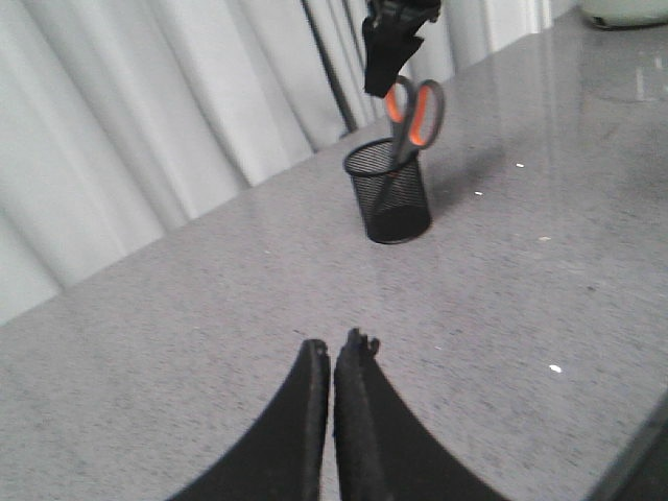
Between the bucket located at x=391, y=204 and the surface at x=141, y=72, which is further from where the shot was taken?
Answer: The surface at x=141, y=72.
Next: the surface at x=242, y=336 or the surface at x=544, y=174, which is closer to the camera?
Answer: The surface at x=242, y=336.
